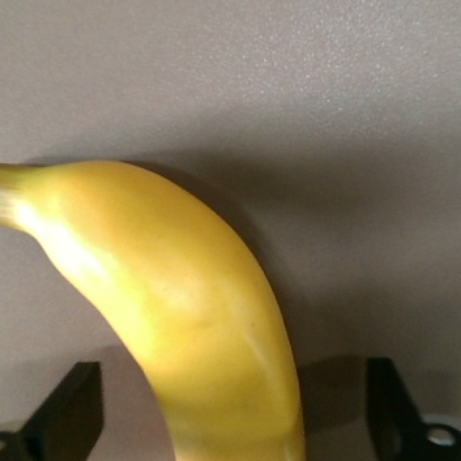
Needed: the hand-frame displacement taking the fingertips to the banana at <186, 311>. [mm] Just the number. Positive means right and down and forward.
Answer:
(-10, -35, -38)
